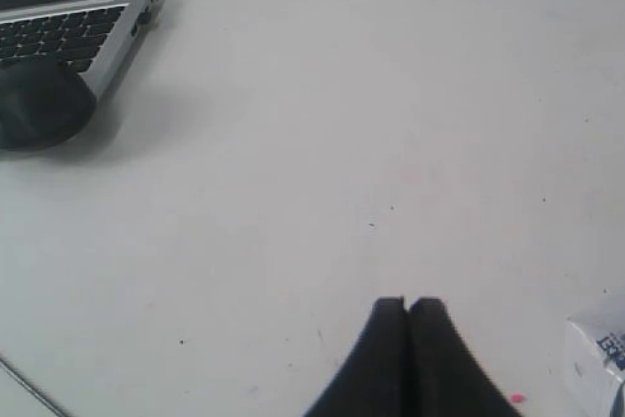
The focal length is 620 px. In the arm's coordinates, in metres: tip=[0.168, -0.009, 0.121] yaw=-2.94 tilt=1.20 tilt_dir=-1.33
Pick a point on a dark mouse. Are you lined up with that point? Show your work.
Dark mouse: at (42, 99)
Going straight down, the gripper lands: below the picture
Error right in the picture: about -0.234 m
Error up in the picture: about 0.257 m
Picture right, in the arm's axes = (cos(yaw), sin(yaw)) = (cos(-2.94), sin(-2.94)) = (-0.980, -0.200)
Picture up, in the arm's axes = (-sin(yaw), cos(yaw)) = (0.200, -0.980)
Move = error right * picture right + error up * picture up = -0.234 * (-0.980, -0.200) + 0.257 * (0.200, -0.980) = (0.281, -0.205) m
Target = tip + move = (0.168, -0.009) + (0.281, -0.205) = (0.449, -0.214) m
Length of the move = sqrt(0.281^2 + (-0.205)^2) = 0.348 m
Lined up (within 0.02 m)? 0.348 >= 0.02, so no
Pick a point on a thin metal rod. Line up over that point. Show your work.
Thin metal rod: at (26, 385)
Going straight down, the gripper lands: below the picture
Error right in the picture: about -0.180 m
Error up in the picture: about 0.079 m
Picture right, in the arm's axes = (cos(yaw), sin(yaw)) = (cos(-2.94), sin(-2.94)) = (-0.980, -0.200)
Picture up, in the arm's axes = (-sin(yaw), cos(yaw)) = (0.200, -0.980)
Move = error right * picture right + error up * picture up = -0.180 * (-0.980, -0.200) + 0.079 * (0.200, -0.980) = (0.192, -0.041) m
Target = tip + move = (0.168, -0.009) + (0.192, -0.041) = (0.360, -0.050) m
Length of the move = sqrt(0.192^2 + (-0.041)^2) = 0.196 m
Lined up before the move (within 0.02 m)? 0.196 >= 0.02, so no
